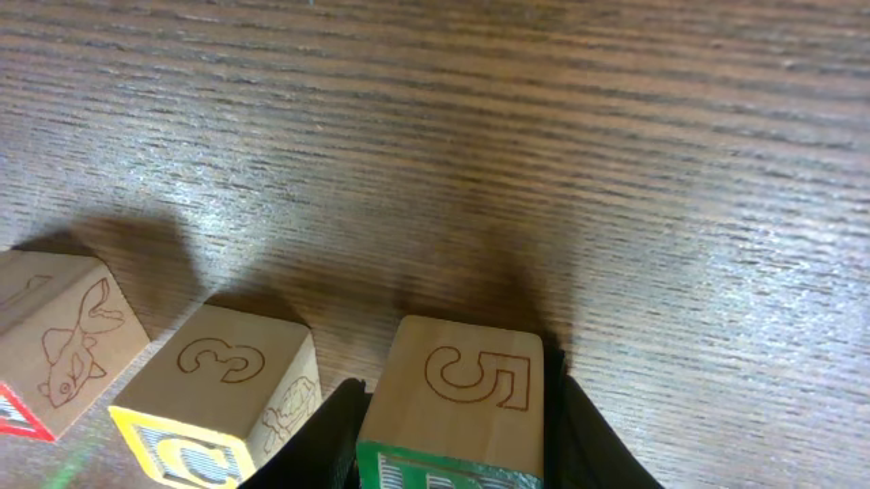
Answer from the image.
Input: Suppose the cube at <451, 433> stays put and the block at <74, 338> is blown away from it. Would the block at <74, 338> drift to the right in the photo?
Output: no
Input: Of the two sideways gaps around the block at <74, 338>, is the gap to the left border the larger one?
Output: no
